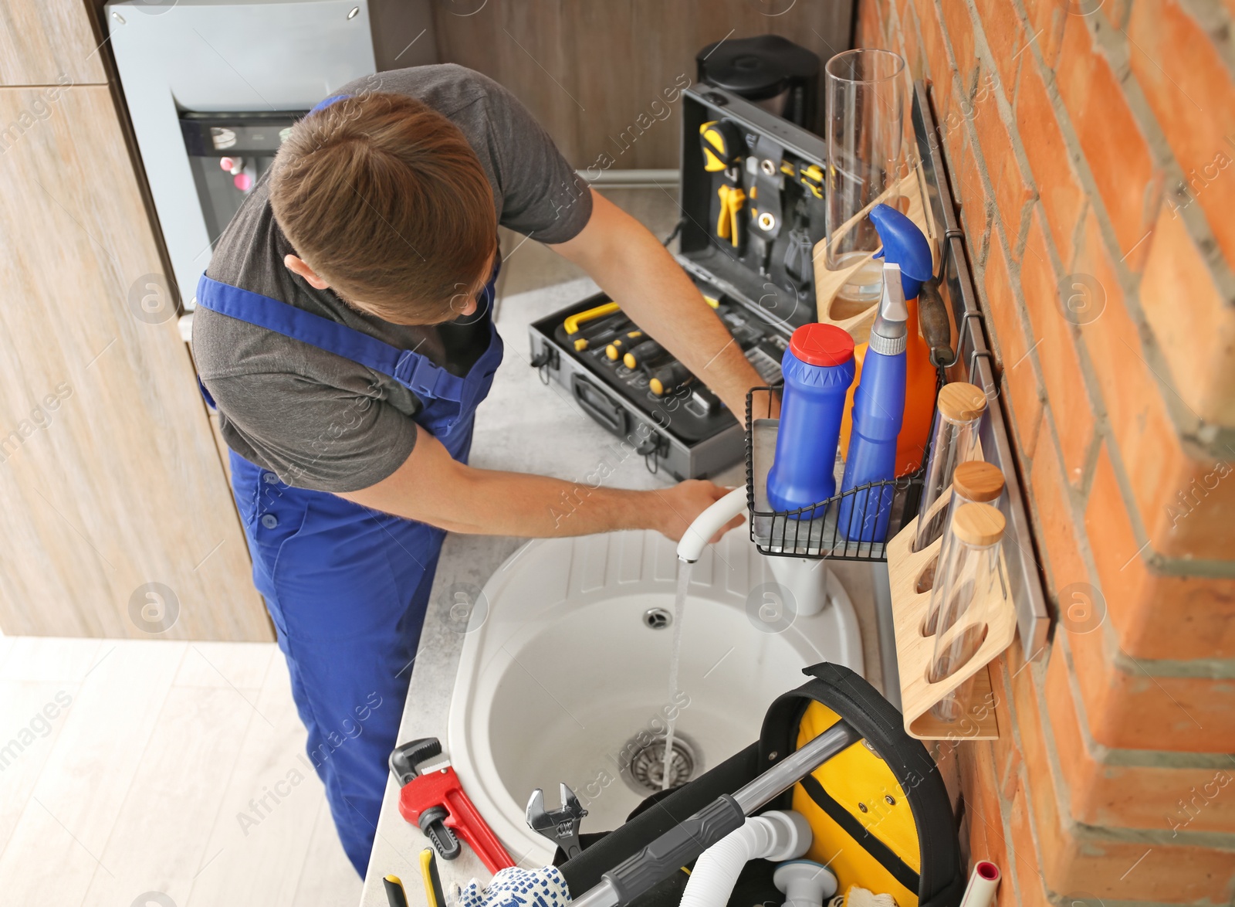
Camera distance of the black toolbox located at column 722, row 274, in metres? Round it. 2.16 metres
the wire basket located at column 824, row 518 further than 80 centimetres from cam yep
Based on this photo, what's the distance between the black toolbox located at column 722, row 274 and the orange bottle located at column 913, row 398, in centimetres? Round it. 85 centimetres
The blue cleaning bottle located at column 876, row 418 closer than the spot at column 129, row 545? yep
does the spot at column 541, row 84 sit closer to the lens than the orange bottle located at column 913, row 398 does nope
